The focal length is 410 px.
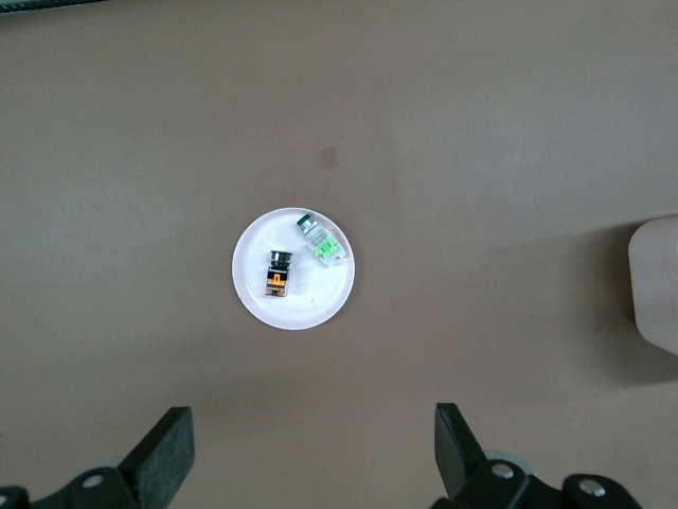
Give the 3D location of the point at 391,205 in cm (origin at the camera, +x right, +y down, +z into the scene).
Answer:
(7.5, -8.2, 63.0)

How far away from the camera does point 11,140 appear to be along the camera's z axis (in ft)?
2.06

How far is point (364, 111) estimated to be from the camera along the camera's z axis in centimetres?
62.3

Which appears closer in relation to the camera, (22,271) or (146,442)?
(146,442)

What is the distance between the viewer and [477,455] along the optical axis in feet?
0.38

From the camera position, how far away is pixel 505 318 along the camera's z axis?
2.093ft

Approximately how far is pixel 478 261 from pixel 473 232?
0.148ft

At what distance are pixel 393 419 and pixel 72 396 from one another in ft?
1.68

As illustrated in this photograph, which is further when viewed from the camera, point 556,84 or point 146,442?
point 556,84

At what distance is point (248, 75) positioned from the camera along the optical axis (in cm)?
62.1

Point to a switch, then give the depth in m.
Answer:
(320, 242), 0.605 m

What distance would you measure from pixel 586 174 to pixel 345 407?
20.44 inches

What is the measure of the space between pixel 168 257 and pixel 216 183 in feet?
0.45

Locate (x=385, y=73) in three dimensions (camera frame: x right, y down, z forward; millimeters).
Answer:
(64, -281, 620)

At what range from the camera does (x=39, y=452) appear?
2.149 ft

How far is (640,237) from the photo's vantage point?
1.918ft

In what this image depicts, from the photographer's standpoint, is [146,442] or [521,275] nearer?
[146,442]

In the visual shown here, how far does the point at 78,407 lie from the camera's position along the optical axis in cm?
65.1
